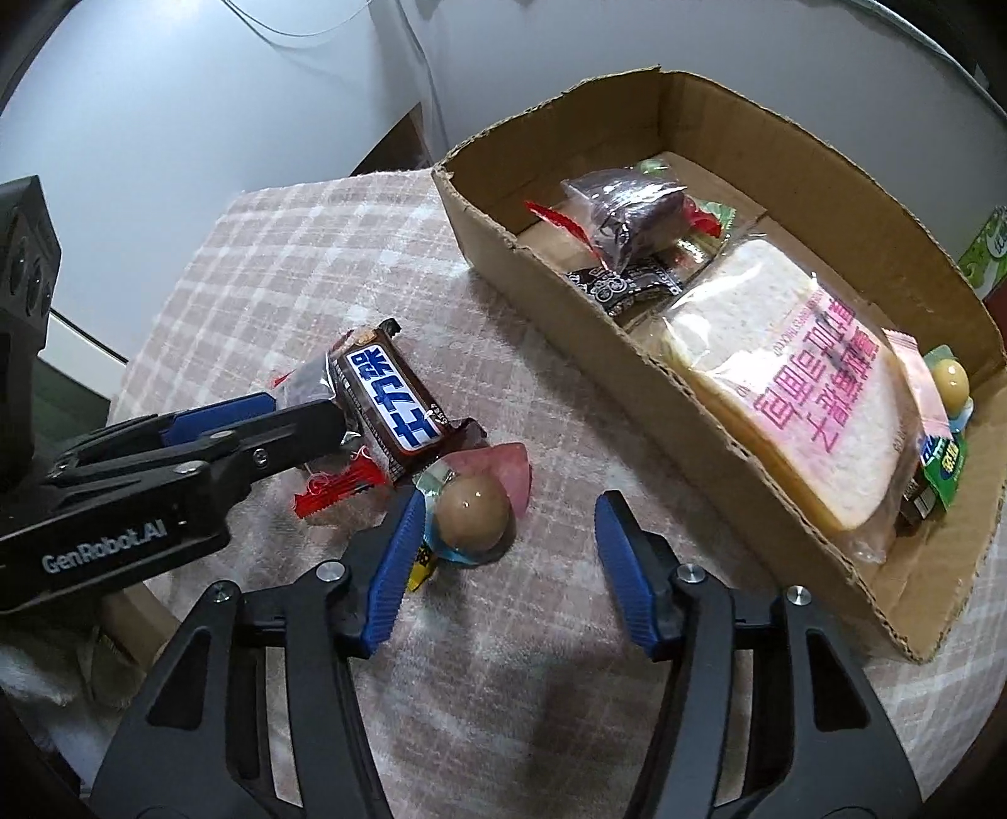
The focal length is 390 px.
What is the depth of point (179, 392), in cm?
19.9
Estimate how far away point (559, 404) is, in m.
0.154
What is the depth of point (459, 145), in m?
0.133
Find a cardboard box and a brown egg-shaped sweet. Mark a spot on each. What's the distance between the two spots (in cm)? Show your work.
Cardboard box: at (690, 109), depth ≈ 16.0 cm
Brown egg-shaped sweet: at (473, 507), depth ≈ 12.6 cm
Gap in the image plane ≈ 23.7 cm
Depth gap = 16.0 − 12.6 = 3.4 cm
Distance = √(gap in the image plane² + depth gap²) = √(23.7² + 3.4²) = 23.9 cm
